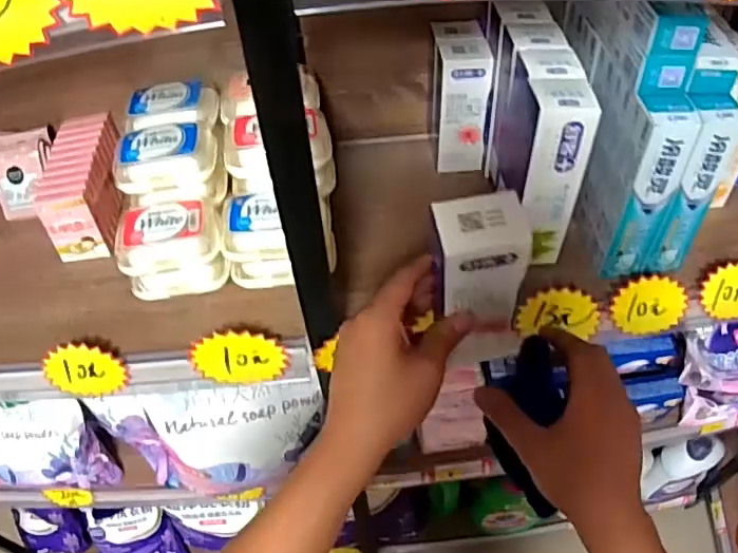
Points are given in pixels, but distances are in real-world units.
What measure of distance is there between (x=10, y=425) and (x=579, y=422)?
0.861 meters

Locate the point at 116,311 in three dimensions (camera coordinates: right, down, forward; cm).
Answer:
(-28.5, 4.0, 69.1)

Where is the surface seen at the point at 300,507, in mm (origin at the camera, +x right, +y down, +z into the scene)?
(-42, 145, 387)

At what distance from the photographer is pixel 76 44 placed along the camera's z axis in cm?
32.6

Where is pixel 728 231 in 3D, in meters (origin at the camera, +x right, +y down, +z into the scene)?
(0.469, -0.058, 0.749)

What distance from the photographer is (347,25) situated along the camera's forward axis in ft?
2.338

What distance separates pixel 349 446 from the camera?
1.303 feet

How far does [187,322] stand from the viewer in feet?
2.237

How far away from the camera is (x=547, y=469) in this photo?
415mm

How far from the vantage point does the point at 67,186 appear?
67.3cm

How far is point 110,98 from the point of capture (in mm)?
742

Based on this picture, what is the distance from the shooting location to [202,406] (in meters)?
0.832

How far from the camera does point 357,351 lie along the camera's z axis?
0.418m
